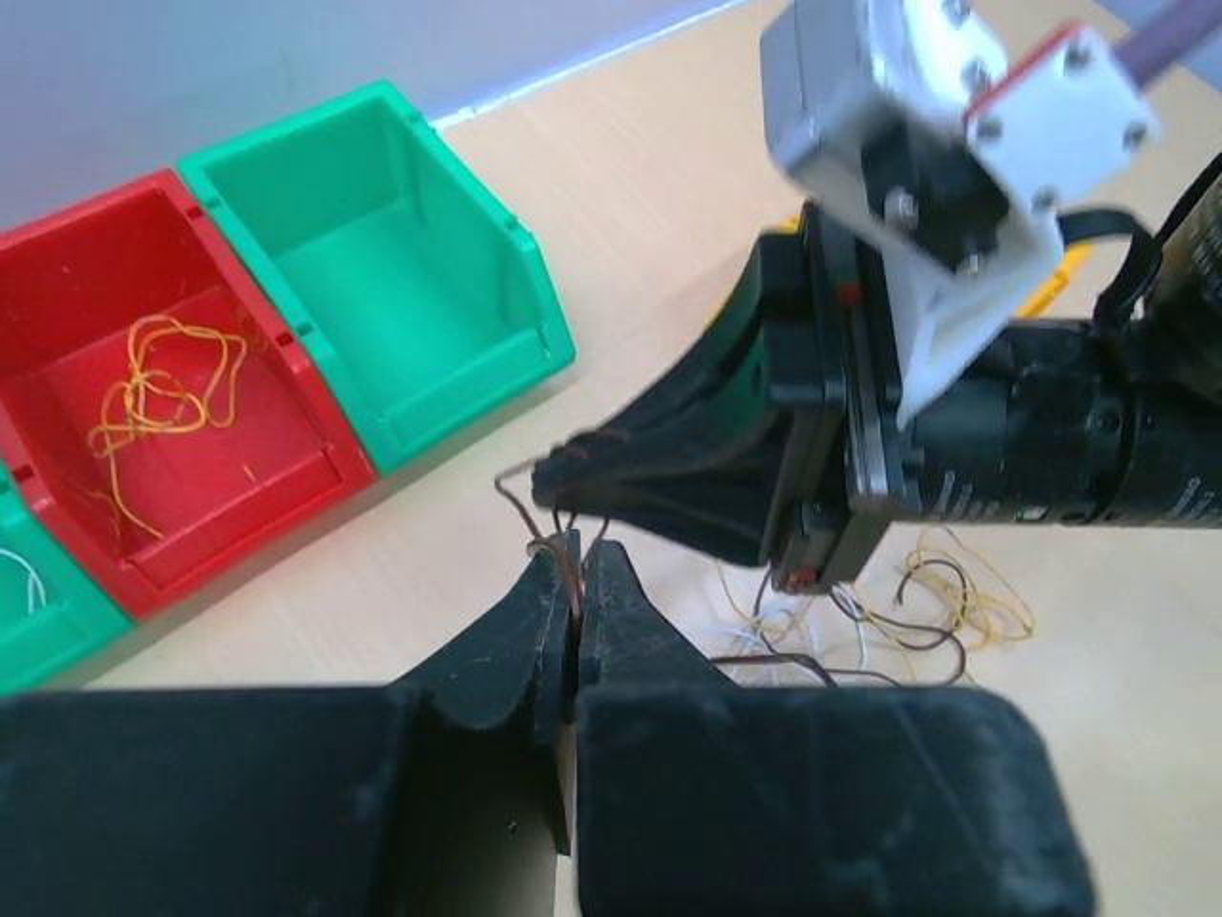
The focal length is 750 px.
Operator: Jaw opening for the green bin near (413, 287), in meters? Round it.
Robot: Looks like 0.12 m.
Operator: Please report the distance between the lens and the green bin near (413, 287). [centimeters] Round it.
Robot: Looks like 44 cm.
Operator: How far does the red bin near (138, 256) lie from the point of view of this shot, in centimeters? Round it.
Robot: I'd estimate 38 cm.
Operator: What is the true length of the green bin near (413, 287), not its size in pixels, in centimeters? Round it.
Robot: It measures roughly 18 cm.
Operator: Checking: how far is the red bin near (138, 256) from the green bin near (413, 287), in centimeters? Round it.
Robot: Roughly 14 cm in a straight line.
